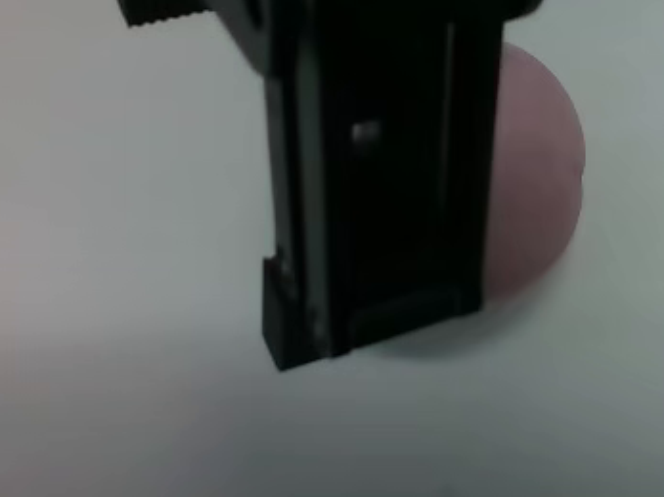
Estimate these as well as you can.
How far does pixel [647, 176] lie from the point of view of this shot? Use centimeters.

33.2

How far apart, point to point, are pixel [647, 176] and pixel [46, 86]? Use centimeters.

18.3

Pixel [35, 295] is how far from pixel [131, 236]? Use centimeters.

3.4

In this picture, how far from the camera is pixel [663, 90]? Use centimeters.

33.3

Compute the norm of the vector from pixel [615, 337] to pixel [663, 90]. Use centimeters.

7.3

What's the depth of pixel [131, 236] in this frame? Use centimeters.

35.7

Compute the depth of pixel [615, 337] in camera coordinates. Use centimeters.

33.0

